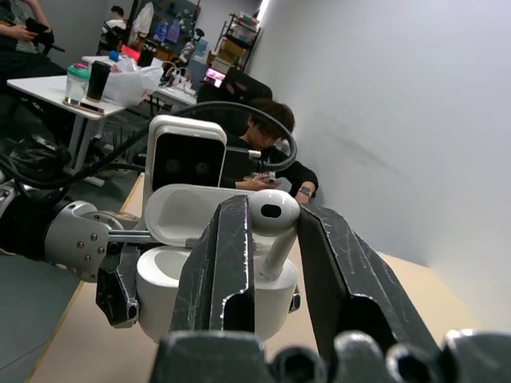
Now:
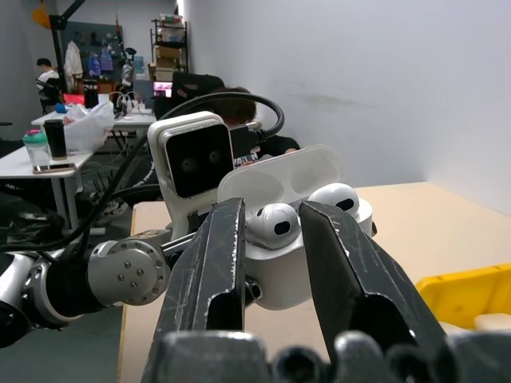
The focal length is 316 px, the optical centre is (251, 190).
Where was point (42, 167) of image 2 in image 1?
[73, 100]
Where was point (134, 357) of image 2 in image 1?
[77, 317]
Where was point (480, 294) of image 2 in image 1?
out of view
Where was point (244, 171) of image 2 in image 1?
moved
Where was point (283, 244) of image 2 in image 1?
moved
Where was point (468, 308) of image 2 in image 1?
out of view
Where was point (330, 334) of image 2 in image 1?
on the gripper
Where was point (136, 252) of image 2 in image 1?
moved
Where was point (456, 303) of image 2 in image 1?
out of view
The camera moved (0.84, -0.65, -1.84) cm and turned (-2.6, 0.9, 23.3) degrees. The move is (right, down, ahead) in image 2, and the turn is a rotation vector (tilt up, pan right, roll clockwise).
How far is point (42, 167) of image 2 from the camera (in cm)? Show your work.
Match in image 1: (73, 100)
Lens distortion: small
Corrected for the turn = (73, 100) rotated by (2.6, -0.9, -23.3) degrees = (40, 164)
Disparity in y = 164 - 167 = -3 px, too small to triangulate
Depth: about 133.8 cm
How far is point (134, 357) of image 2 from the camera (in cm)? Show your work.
Match in image 1: (77, 317)
Lens distortion: small
Corrected for the turn = (77, 317) rotated by (2.6, -0.9, -23.3) degrees = (135, 360)
Disparity in y = 360 - 357 = 3 px, too small to triangulate
Depth: about 31.9 cm
